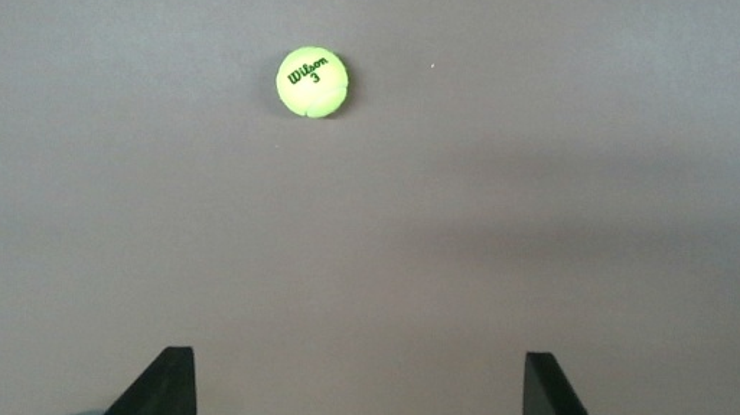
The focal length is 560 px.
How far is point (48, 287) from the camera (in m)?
0.610
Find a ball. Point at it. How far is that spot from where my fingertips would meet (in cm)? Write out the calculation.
Where the fingertips would meet: pixel (360, 383), depth ≈ 16.4 cm
Ball: pixel (312, 79), depth ≈ 52.7 cm
Forward = object depth - fingertip depth = 52.7 - 16.4 = 36.3 cm
Right of the fingertips ≈ -6.8 cm
Down from the fingertips ≈ -14.9 cm
Straight-line distance = √(forward² + right² + down²) = √(36.3² + (-6.8)² + (-14.9)²) = 39.8 cm
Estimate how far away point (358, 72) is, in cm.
58.5
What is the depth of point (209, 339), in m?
0.623
